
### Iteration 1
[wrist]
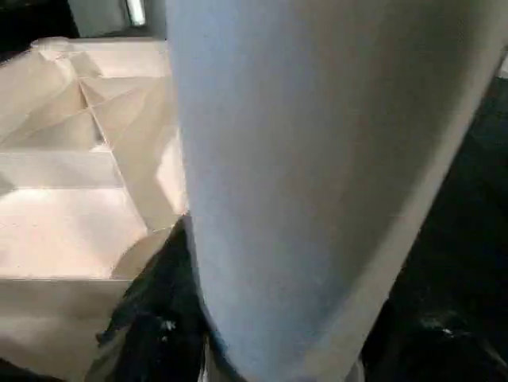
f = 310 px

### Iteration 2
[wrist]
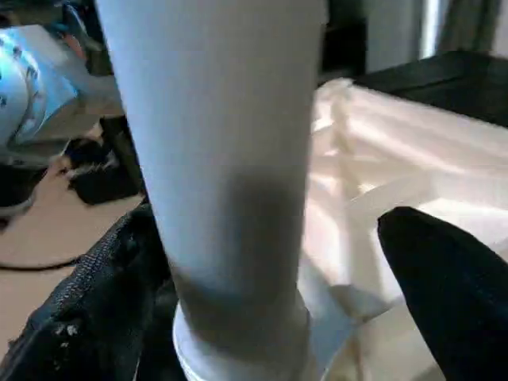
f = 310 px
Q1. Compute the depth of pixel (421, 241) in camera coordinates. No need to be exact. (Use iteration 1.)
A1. 0.22 m

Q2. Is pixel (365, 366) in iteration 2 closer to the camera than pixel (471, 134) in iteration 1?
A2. yes

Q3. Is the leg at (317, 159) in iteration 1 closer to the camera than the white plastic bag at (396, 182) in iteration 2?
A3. yes

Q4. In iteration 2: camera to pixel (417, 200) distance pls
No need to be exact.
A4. 0.35 m

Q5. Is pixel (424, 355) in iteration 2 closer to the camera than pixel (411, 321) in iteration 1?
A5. no

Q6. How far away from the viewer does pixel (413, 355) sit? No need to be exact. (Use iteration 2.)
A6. 0.19 m

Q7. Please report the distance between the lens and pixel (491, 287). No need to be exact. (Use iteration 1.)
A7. 0.19 m

